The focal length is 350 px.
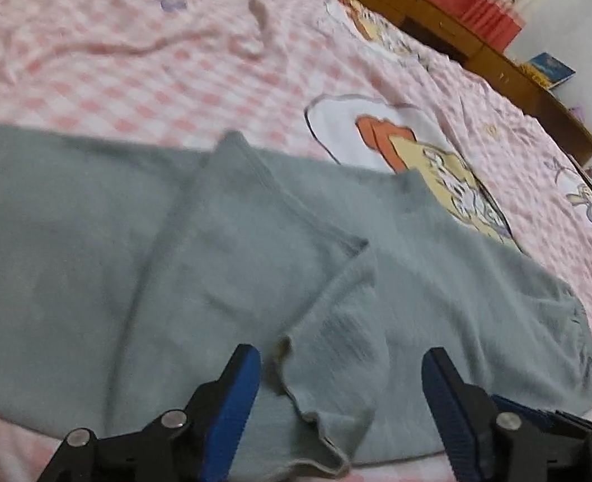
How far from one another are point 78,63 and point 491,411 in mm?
372

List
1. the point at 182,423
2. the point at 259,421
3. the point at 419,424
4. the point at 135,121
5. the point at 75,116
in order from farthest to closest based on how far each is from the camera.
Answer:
the point at 135,121 → the point at 75,116 → the point at 419,424 → the point at 259,421 → the point at 182,423

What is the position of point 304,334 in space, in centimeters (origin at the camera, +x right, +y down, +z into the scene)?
(0.4, 4.6, 16.5)

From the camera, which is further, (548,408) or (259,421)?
(548,408)

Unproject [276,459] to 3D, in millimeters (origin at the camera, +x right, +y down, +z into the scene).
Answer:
(-11, 94, 128)

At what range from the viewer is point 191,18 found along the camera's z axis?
1.180 ft

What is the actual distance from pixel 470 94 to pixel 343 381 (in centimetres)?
78.3

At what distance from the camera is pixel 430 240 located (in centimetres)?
25.0

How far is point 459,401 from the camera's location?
2.94 inches

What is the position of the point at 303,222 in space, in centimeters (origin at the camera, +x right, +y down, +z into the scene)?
(0.4, -1.1, 20.4)

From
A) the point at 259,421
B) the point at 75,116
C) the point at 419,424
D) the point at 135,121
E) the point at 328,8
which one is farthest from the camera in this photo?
the point at 328,8

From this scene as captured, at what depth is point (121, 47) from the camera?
288 millimetres

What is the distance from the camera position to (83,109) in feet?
0.66

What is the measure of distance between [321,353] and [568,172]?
0.95 m

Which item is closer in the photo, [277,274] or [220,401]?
[220,401]

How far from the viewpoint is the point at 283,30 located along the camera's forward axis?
0.43 metres

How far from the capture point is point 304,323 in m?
0.17

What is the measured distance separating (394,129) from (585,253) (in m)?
0.48

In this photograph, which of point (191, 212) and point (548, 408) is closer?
point (191, 212)

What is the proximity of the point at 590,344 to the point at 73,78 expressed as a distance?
0.57 m

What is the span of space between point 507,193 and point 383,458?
463mm

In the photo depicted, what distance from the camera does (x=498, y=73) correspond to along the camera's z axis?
6.377 feet

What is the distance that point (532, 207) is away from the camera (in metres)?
0.49
